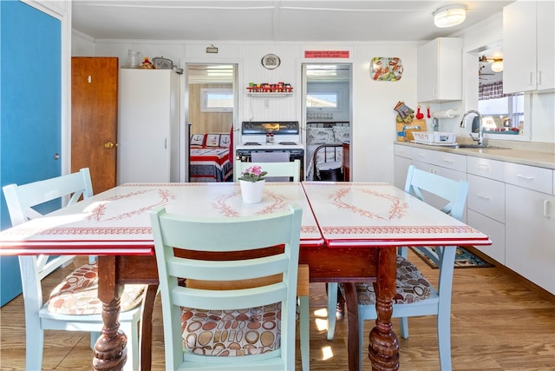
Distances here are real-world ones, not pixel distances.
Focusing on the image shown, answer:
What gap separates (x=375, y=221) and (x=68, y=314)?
44.3 inches

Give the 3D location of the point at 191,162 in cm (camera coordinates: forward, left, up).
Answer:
(568, 133, 36)

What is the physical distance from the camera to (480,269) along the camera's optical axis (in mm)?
2846

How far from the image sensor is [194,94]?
27.2ft

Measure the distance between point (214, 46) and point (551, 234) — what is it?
4122 millimetres

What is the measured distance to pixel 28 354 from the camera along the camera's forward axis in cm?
132

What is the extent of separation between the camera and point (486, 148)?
11.8 ft

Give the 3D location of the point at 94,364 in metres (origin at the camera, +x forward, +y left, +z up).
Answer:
(1.16, 0.58, -0.56)

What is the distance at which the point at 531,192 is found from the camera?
91.5 inches

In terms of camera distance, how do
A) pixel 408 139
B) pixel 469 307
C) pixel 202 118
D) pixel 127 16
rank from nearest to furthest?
pixel 469 307, pixel 127 16, pixel 408 139, pixel 202 118

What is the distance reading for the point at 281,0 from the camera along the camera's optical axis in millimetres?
3312

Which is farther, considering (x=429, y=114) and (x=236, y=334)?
(x=429, y=114)

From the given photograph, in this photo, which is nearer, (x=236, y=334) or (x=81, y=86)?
(x=236, y=334)

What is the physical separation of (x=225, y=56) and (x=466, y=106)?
2.96m

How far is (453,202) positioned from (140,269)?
3.87ft

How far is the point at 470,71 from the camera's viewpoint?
412cm

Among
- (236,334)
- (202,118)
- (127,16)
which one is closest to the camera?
(236,334)

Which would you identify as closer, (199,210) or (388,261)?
(388,261)

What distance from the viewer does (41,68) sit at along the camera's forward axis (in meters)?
2.46

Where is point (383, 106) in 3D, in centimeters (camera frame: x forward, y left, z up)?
(489, -141, 104)

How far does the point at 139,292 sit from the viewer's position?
1.41 meters

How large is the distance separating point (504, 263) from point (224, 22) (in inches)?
136

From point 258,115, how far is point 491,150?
9.19ft
